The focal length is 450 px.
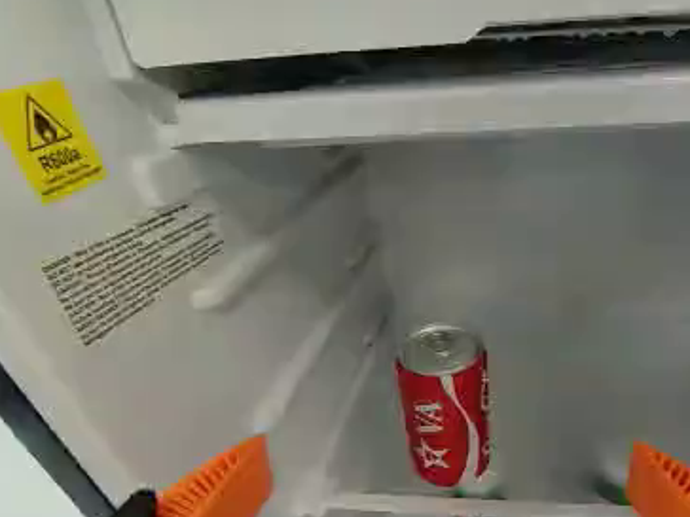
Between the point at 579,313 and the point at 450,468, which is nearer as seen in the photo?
the point at 450,468

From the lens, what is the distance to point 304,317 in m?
0.336

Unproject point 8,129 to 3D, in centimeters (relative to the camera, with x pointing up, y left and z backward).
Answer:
(3.6, 9.9, -17.1)

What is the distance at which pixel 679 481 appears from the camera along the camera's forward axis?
116 millimetres

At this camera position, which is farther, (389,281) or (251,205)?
(389,281)

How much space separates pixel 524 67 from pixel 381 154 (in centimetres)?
30.7

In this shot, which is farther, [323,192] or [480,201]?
[480,201]

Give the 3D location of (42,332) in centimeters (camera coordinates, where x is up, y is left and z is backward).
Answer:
(-2.6, 9.7, -17.1)

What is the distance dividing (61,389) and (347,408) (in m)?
0.246

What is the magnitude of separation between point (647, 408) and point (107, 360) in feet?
1.709

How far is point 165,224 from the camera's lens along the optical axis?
22.5 centimetres

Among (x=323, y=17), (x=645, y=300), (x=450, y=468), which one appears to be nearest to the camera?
(x=323, y=17)

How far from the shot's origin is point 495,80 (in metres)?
0.172

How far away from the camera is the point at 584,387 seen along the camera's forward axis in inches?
18.54

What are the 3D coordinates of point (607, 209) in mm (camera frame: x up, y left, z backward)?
(53, -255, -415)

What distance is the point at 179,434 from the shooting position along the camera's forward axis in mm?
218

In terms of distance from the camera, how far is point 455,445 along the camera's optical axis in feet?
0.879

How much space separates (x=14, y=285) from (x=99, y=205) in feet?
0.142

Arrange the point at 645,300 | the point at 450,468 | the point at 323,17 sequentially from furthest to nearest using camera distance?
1. the point at 645,300
2. the point at 450,468
3. the point at 323,17

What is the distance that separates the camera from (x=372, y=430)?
0.445 meters

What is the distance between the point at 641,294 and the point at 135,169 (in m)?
0.446

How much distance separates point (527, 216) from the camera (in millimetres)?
446

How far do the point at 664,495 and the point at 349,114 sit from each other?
18.1 centimetres
